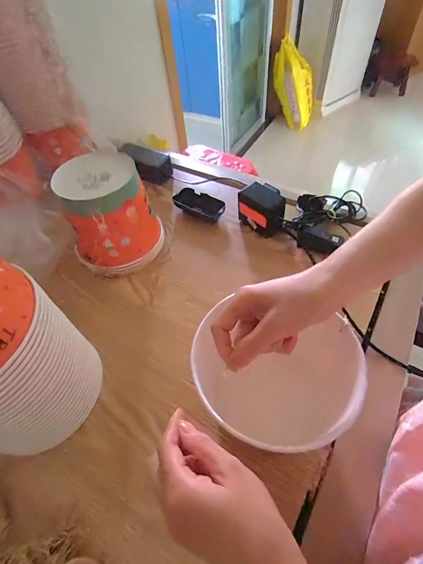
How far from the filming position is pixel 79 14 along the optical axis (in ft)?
3.529

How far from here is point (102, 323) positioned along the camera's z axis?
0.475m

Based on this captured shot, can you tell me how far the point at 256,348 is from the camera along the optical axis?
10.37 inches

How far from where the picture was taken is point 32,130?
610mm

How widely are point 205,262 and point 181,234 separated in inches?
3.17

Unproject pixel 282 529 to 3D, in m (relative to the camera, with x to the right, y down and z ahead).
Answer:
(0.047, 0.165, 0.202)

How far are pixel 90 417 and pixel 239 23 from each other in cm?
206.5

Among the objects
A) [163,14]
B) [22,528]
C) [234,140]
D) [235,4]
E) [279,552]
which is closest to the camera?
[279,552]

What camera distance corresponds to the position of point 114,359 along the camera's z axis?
1.449ft

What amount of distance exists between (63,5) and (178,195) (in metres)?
0.992

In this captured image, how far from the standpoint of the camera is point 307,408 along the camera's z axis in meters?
0.324

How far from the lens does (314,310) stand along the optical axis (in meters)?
0.260

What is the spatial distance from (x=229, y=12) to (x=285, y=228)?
1749mm

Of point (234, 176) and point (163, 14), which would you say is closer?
point (234, 176)

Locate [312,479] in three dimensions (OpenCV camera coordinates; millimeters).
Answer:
(114, 223, 344)

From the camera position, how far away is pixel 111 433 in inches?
15.01

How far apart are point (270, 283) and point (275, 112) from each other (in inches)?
99.69

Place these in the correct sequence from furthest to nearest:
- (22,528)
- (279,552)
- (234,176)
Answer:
(234,176) > (22,528) > (279,552)

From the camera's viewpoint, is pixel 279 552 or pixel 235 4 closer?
pixel 279 552

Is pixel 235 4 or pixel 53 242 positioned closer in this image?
pixel 53 242

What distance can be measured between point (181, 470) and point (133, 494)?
0.582ft

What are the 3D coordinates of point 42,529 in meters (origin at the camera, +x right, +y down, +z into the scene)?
(-0.175, 0.257, 0.316)

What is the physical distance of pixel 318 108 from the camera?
2.480m
